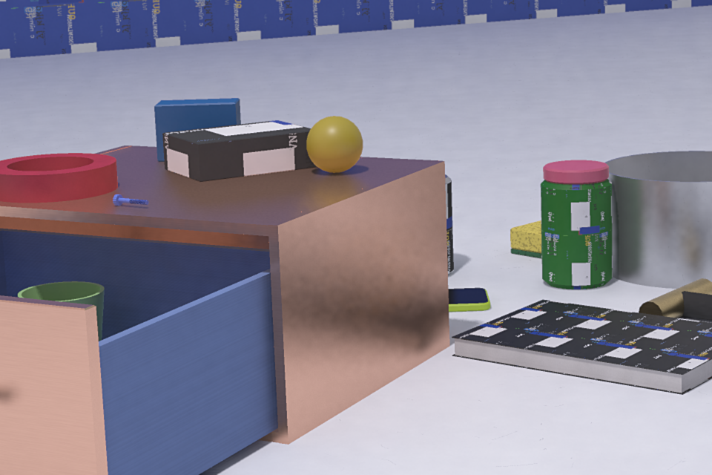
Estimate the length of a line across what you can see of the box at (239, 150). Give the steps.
Physical size ~ 13.5 cm
Endpoints: (163, 159), (306, 143)
Apparent size = sqrt((306 - 163)**2 + (159 - 143)**2) = 144 px
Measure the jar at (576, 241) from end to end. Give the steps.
Physical size ~ 13.7 cm
Endpoints: (575, 160), (577, 288)
Apparent size = sqrt((577 - 575)**2 + (288 - 160)**2) = 128 px
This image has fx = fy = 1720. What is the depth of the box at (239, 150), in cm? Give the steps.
Distance = focal length * physical size / apparent size = 1720 * 13.5 / 144 = 161.2 cm
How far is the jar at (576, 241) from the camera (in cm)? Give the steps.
Distance = focal length * physical size / apparent size = 1720 * 13.7 / 128 = 184.1 cm
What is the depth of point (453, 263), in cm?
192.3
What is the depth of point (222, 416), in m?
1.310
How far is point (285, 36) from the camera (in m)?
4.769
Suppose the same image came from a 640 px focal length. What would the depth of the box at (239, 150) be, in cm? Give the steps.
Distance = focal length * physical size / apparent size = 640 * 13.5 / 144 = 60.0 cm
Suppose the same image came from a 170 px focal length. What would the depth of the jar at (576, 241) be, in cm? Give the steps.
Distance = focal length * physical size / apparent size = 170 * 13.7 / 128 = 18.2 cm
